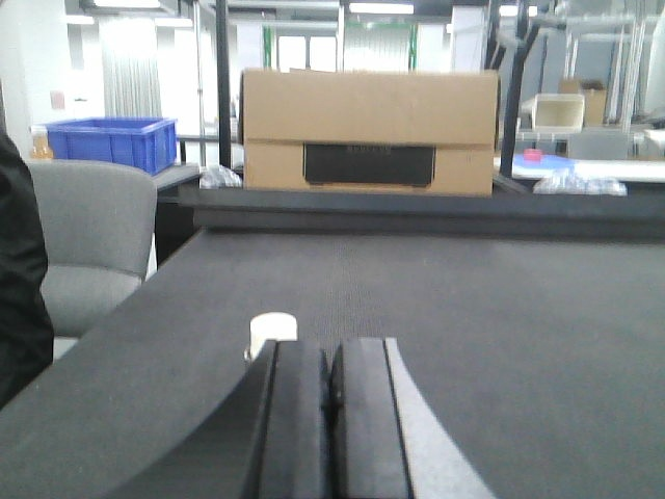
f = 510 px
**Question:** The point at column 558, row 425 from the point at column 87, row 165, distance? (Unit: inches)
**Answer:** The distance is about 42.3 in.

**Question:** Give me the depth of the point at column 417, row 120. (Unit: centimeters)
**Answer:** Its depth is about 90.7 cm.

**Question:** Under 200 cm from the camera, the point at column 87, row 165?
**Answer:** yes

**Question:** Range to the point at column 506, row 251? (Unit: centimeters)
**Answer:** 84.1 cm from the camera.

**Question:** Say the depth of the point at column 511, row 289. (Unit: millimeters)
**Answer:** I'd estimate 672 mm.

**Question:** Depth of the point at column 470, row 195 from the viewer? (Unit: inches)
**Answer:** About 35.8 in.

